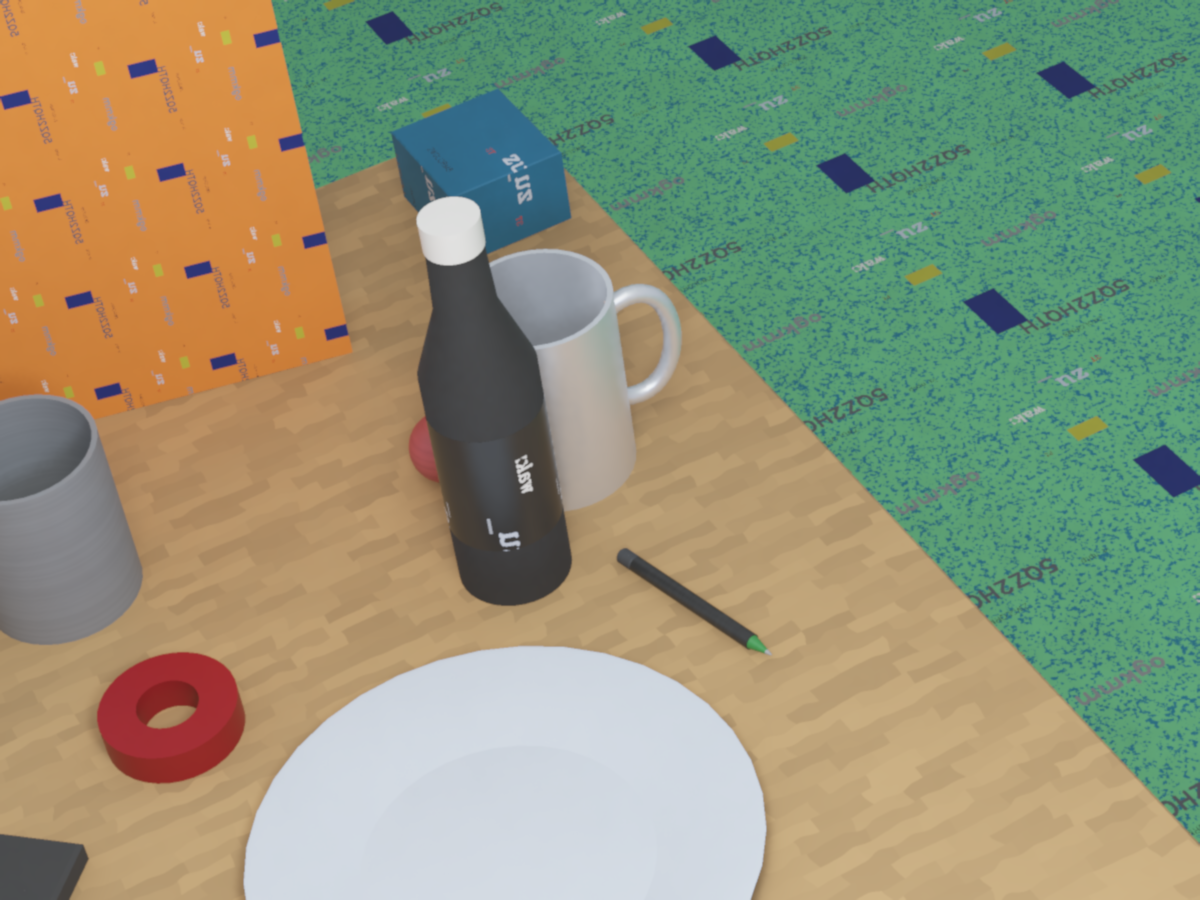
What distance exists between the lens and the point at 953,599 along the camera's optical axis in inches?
53.35

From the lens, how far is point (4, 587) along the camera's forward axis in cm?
138.2

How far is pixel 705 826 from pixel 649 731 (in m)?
0.066

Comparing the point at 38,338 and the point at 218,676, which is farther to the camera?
the point at 38,338

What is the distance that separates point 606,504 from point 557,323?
10.2cm

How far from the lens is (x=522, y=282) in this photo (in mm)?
1431

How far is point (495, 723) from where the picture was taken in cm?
131.8

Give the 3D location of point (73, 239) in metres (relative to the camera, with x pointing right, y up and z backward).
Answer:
(-0.286, 0.114, -1.456)

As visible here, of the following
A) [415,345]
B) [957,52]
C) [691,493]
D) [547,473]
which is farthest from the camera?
[957,52]

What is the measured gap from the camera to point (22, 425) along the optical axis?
4.624ft

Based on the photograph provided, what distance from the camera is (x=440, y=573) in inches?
55.59

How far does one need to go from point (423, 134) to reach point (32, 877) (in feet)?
1.810

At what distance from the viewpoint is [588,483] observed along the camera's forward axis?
4.682ft

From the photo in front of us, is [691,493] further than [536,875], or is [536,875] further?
[691,493]

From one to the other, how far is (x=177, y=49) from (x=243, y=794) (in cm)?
39.0

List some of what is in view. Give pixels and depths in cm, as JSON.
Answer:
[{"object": "box", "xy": [485, 167], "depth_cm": 158.9}]

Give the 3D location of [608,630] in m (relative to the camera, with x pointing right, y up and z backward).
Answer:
(0.004, -0.092, -1.367)

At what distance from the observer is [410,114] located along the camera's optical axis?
2991 mm
